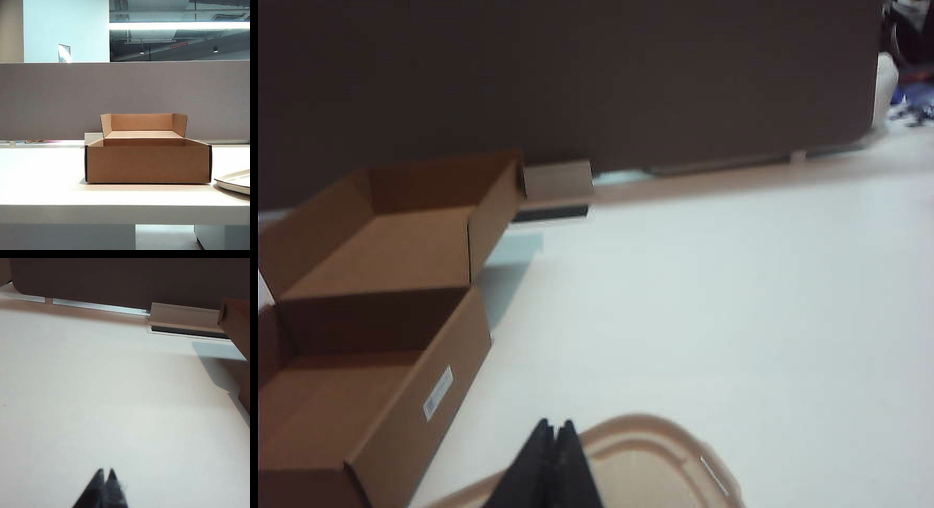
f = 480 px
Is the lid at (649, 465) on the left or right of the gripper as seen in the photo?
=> right
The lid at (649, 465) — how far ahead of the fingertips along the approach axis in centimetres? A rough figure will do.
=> 12
